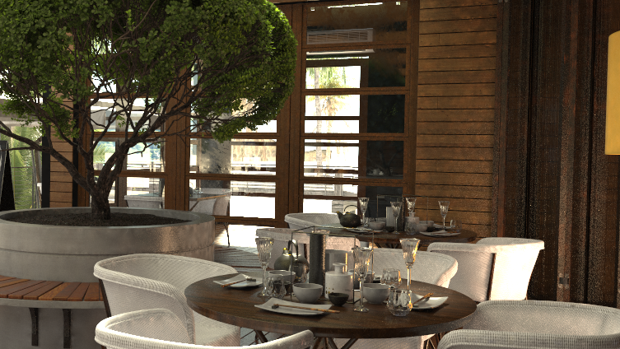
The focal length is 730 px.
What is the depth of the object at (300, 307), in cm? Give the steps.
Edge pixels: (264, 302), (334, 311)
True size ~ 25.6 cm
Apparent size = sqrt((334 - 264)**2 + (311 - 302)**2) = 71 px
Distance from the camera = focal length * true size / apparent size = 730 * 25.6 / 71 = 263.2 cm
